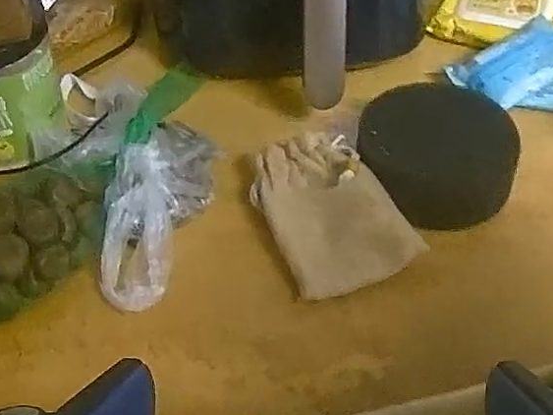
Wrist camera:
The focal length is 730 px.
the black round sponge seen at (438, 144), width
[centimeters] Looks like 11.6 centimeters.
